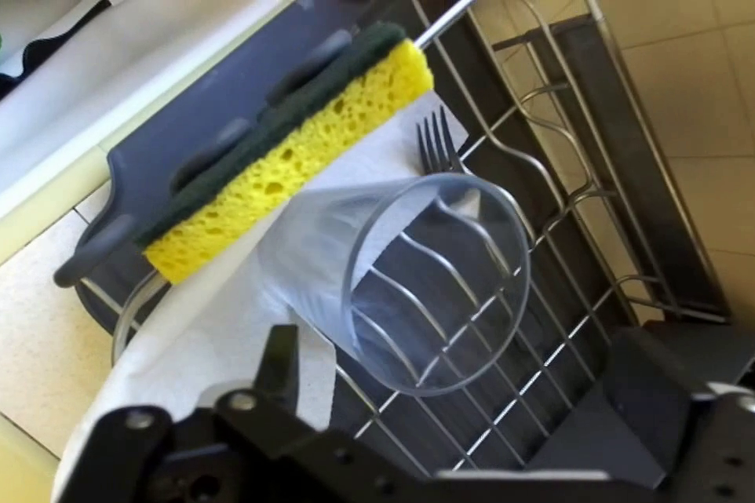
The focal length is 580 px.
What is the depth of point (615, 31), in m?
0.455
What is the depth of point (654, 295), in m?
0.466
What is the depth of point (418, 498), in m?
0.081
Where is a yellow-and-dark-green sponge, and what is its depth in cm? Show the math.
Position in the image: (375, 77)
Edges: (145, 255), (413, 46)
Apparent size = √((413 − 145)² + (255 − 46)²) = 340 px
Actual size ≈ 11.1 cm
Distance from the camera = focal length × actual size / apparent size = 580 × 11.1 / 340 = 18.9 cm
